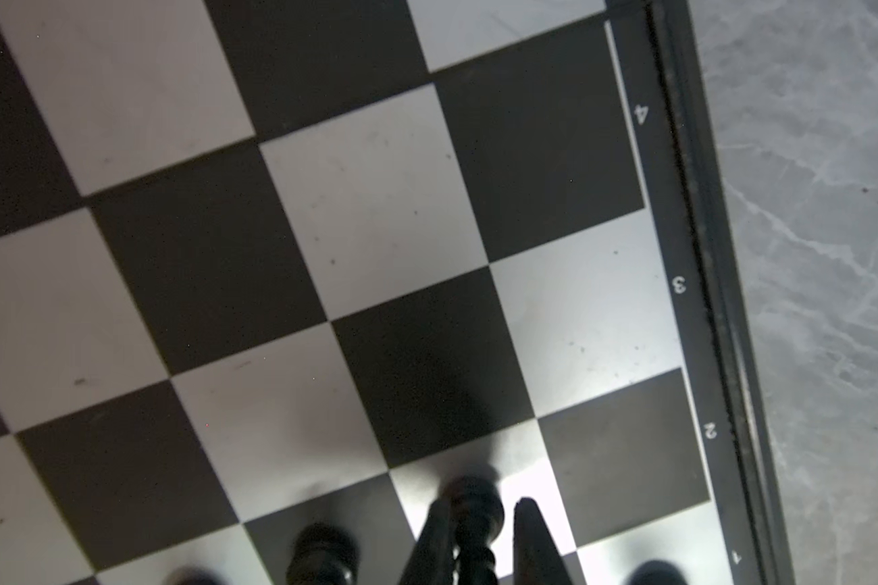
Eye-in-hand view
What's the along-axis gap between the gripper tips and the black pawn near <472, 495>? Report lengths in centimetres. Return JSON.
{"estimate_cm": 1.0}
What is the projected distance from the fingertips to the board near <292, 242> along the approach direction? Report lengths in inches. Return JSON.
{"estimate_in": 1.0}
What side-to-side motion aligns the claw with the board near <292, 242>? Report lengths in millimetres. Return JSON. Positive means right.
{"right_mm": -38}
